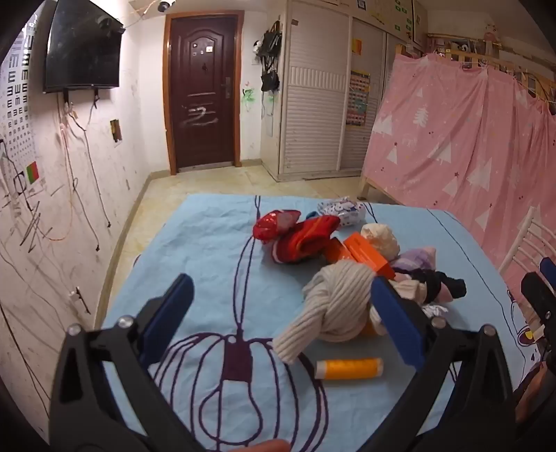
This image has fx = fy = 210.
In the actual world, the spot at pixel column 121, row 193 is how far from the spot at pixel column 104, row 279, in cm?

Roughly 77.3 centimeters in a straight line.

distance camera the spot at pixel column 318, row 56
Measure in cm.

I'd say 165.4 centimeters.

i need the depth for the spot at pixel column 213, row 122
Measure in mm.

Around 2292 millimeters.

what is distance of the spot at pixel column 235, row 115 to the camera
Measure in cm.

Depth: 229.4 centimeters.

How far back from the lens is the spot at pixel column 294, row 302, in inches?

I'd say 8.2 inches.

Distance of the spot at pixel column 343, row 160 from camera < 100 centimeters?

no

